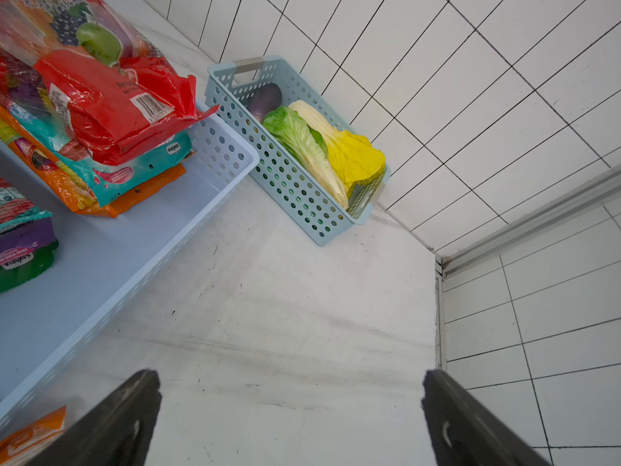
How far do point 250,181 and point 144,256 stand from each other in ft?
0.633

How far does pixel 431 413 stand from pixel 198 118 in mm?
275

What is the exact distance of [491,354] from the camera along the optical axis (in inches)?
19.21

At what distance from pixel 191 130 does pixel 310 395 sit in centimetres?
32.9

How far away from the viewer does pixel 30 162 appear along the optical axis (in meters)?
0.240

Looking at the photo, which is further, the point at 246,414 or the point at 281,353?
the point at 281,353

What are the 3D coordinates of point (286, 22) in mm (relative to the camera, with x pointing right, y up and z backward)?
(-46, 358, -492)

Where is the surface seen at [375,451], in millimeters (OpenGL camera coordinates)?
(73, -234, -323)

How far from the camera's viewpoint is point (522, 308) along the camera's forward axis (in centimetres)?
49.1

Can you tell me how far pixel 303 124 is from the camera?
1.340 ft

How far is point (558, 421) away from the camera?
1.220ft

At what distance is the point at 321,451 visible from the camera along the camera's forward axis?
0.288m

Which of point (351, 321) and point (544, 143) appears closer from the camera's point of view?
point (351, 321)

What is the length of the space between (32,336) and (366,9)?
571 millimetres

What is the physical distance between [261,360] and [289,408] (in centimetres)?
5.4

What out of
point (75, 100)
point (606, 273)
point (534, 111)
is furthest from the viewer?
point (534, 111)

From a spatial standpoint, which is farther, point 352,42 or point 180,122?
point 352,42

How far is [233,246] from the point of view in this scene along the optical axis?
0.347 m

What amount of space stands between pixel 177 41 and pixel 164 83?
0.340 meters

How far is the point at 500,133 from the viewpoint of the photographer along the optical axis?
0.489 meters

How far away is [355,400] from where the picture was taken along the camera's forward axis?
0.341 m

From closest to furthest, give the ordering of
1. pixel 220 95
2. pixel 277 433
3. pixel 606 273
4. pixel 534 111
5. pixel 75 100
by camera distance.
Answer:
pixel 75 100 → pixel 277 433 → pixel 220 95 → pixel 606 273 → pixel 534 111

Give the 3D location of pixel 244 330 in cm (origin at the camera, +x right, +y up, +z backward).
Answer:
(-7.5, -10.1, -30.3)
